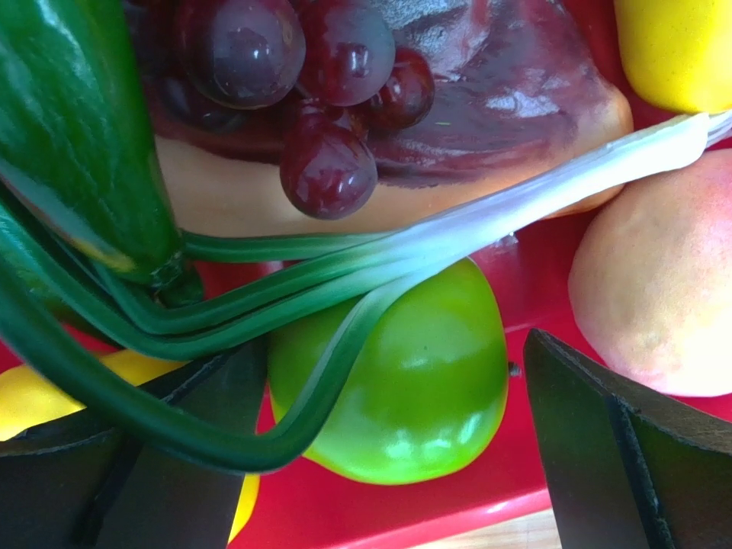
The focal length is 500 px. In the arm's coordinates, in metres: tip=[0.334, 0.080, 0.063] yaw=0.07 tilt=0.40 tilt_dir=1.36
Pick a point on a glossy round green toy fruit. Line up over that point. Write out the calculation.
Glossy round green toy fruit: at (408, 389)
Going straight down, the gripper lands at: (396, 342)
Error right in the picture ≈ 0.000 m
Error up in the picture ≈ 0.001 m
Picture right, in the arm's axes = (cos(yaw), sin(yaw)) = (cos(0.07), sin(0.07)) = (0.998, 0.070)
Picture up, in the arm's axes = (-sin(yaw), cos(yaw)) = (-0.070, 0.998)
Move = error right × picture right + error up × picture up = 0.000 × (0.998, 0.070) + 0.001 × (-0.070, 0.998) = (0.000, 0.001) m
New position = tip + move = (0.334, 0.080) + (0.000, 0.001) = (0.334, 0.081) m
Length of the move = √(0.000² + 0.001²) = 0.001 m
Already lined up (within 0.02 m)? 0.001 < 0.02, so yes
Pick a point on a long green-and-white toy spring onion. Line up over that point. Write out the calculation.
Long green-and-white toy spring onion: at (419, 252)
Going straight down, the gripper lands at: (396, 342)
Error right in the picture ≈ 0.004 m
Error up in the picture ≈ 0.034 m
Picture right, in the arm's axes = (cos(yaw), sin(yaw)) = (cos(0.07), sin(0.07)) = (0.998, 0.070)
Picture up, in the arm's axes = (-sin(yaw), cos(yaw)) = (-0.070, 0.998)
Move = error right × picture right + error up × picture up = 0.004 × (0.998, 0.070) + 0.034 × (-0.070, 0.998) = (0.002, 0.034) m
New position = tip + move = (0.334, 0.080) + (0.002, 0.034) = (0.336, 0.114) m
Length of the move = √(0.002² + 0.034²) = 0.034 m
Already lined up (within 0.02 m)? 0.034 ≥ 0.02, so no
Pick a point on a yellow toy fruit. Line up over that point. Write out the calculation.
Yellow toy fruit: at (18, 400)
Going straight down, the gripper lands at: (396, 342)
Error right in the picture ≈ -0.103 m
Error up in the picture ≈ -0.005 m
Picture right, in the arm's axes = (cos(yaw), sin(yaw)) = (cos(0.07), sin(0.07)) = (0.998, 0.070)
Picture up, in the arm's axes = (-sin(yaw), cos(yaw)) = (-0.070, 0.998)
Move = error right × picture right + error up × picture up = -0.103 × (0.998, 0.070) + (-0.005) × (-0.070, 0.998) = (-0.102, -0.012) m
New position = tip + move = (0.334, 0.080) + (-0.102, -0.012) = (0.232, 0.068) m
Length of the move = √((-0.102)² + (-0.012)²) = 0.103 m
Already lined up (within 0.02 m)? 0.103 ≥ 0.02, so no
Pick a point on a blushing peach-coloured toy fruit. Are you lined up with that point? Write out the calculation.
Blushing peach-coloured toy fruit: at (700, 274)
Going straight down, the gripper lands at: (396, 342)
Error right in the picture ≈ 0.084 m
Error up in the picture ≈ 0.024 m
Picture right, in the arm's axes = (cos(yaw), sin(yaw)) = (cos(0.07), sin(0.07)) = (0.998, 0.070)
Picture up, in the arm's axes = (-sin(yaw), cos(yaw)) = (-0.070, 0.998)
Move = error right × picture right + error up × picture up = 0.084 × (0.998, 0.070) + 0.024 × (-0.070, 0.998) = (0.082, 0.030) m
New position = tip + move = (0.334, 0.080) + (0.082, 0.030) = (0.416, 0.110) m
Length of the move = √(0.082² + 0.030²) = 0.087 m
Lined up (within 0.02 m)? 0.087 ≥ 0.02, so no
